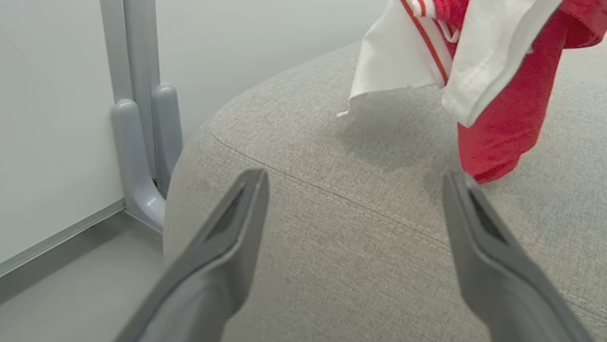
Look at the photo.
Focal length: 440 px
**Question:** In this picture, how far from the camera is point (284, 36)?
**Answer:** 91.0 centimeters.

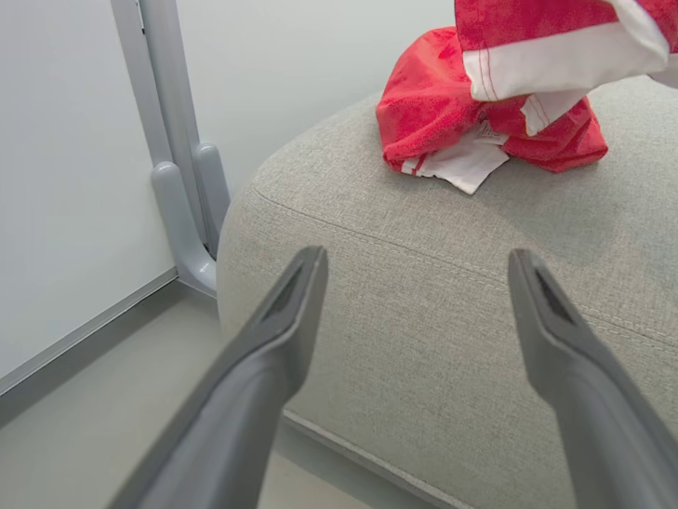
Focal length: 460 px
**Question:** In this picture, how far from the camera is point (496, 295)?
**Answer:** 29.5 centimeters.

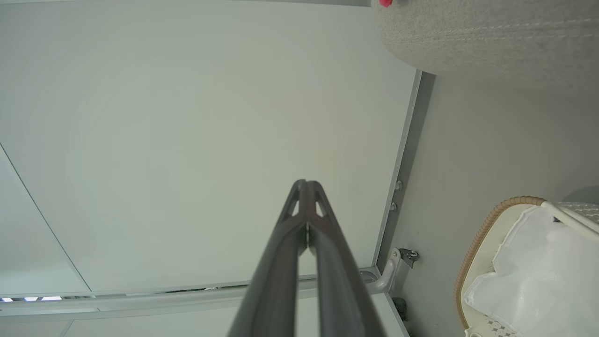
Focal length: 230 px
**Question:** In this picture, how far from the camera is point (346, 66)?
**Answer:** 62.0 centimeters.

